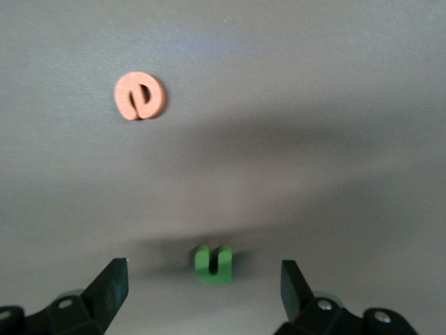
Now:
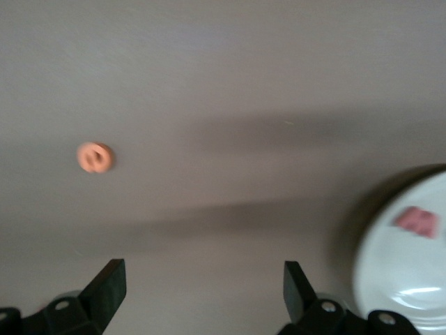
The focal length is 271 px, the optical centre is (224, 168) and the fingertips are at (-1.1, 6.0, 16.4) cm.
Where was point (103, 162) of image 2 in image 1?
[151, 102]
